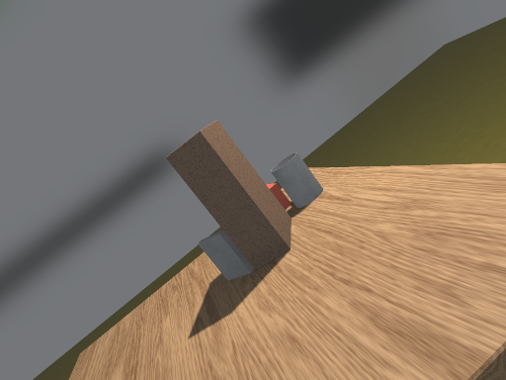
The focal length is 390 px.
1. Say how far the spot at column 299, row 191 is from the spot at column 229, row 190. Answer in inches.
8.1
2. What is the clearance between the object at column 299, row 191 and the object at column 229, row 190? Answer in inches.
1.5
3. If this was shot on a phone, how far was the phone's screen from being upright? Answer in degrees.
10
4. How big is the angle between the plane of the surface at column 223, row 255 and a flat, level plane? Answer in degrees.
90
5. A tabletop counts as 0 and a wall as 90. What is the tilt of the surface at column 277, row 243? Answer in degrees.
90
